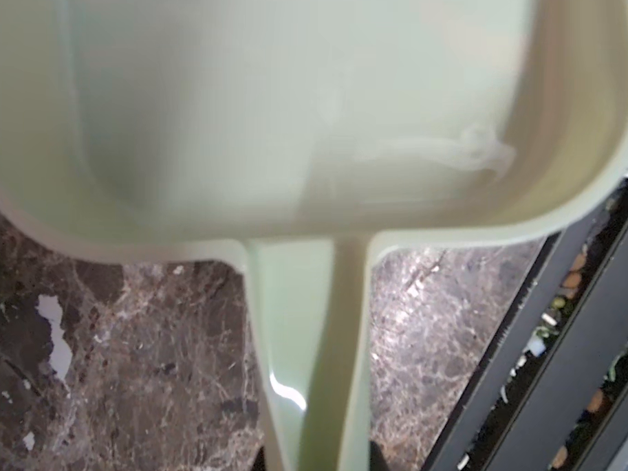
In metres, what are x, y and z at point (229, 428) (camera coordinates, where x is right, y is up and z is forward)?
(-0.030, -0.065, 0.173)

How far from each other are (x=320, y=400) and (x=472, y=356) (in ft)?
0.33

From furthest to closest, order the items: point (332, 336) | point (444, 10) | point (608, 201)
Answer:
1. point (608, 201)
2. point (444, 10)
3. point (332, 336)

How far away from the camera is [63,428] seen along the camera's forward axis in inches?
6.95

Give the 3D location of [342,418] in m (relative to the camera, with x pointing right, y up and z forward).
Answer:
(0.005, -0.027, 0.076)

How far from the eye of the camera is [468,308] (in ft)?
0.52

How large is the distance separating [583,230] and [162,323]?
0.14m

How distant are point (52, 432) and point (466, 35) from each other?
7.34 inches

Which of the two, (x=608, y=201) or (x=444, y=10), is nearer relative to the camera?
(x=444, y=10)

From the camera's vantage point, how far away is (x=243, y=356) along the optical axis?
0.540 feet

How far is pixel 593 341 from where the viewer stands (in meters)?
0.16

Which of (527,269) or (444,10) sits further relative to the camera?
(527,269)

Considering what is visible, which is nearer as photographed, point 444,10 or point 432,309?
point 444,10

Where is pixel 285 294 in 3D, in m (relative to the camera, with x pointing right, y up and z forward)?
(-0.005, -0.009, 0.078)

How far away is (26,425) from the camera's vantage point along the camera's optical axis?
0.580 feet

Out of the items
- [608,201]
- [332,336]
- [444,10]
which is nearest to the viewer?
[332,336]

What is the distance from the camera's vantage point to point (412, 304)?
157mm

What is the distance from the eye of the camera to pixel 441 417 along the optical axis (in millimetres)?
169

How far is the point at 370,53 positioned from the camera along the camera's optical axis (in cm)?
10.1

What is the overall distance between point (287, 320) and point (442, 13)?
71 millimetres

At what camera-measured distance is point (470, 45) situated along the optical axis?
0.10 metres

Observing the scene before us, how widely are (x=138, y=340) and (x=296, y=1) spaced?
4.67 inches
